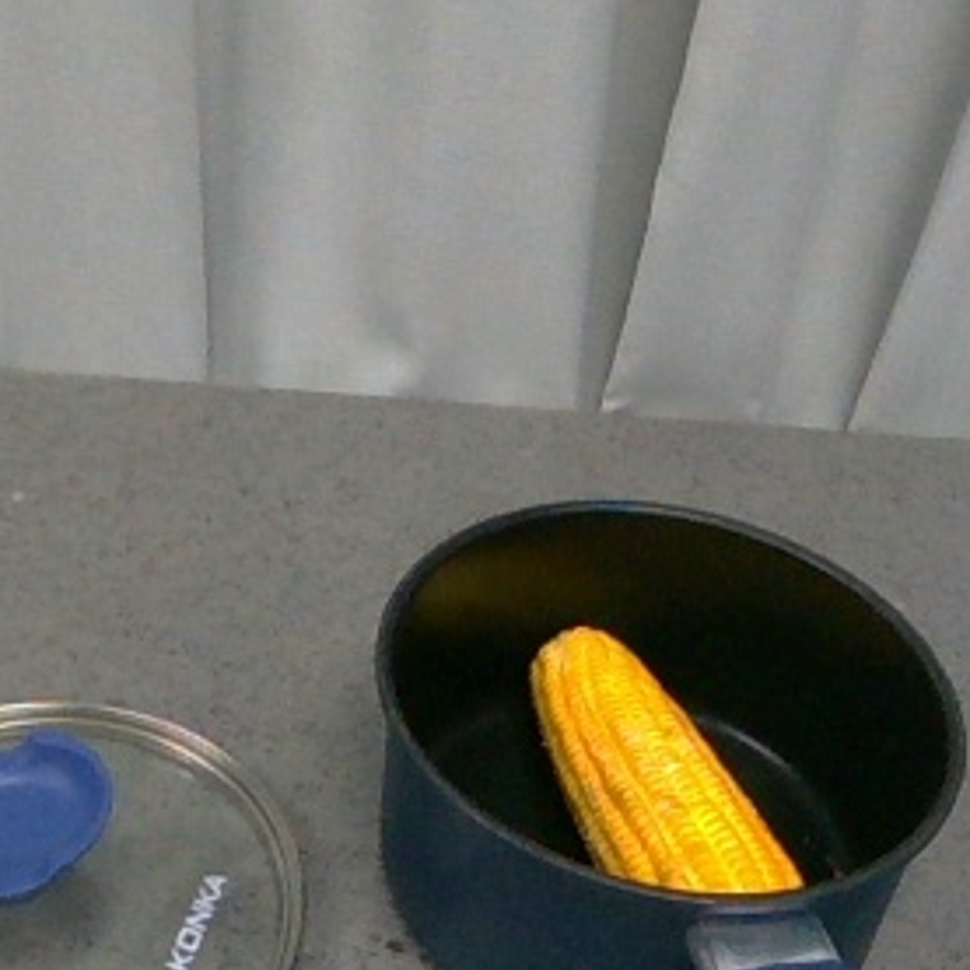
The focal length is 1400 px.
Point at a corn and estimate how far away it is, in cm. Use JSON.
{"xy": [667, 821], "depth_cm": 39.6}
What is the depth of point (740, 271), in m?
0.655
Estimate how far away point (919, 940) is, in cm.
44.4
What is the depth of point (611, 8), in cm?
59.0
